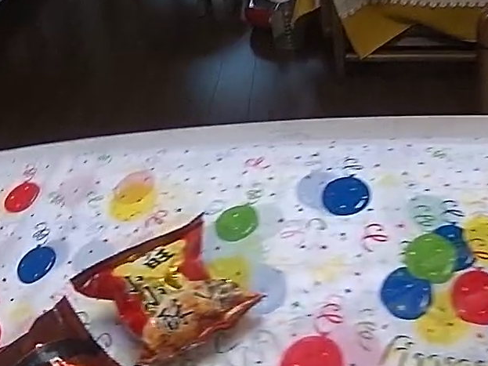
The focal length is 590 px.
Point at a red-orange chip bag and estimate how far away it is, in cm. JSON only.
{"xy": [159, 284], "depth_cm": 37.5}
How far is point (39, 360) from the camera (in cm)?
36.2
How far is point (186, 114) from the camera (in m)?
2.098
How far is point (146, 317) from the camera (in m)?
0.374
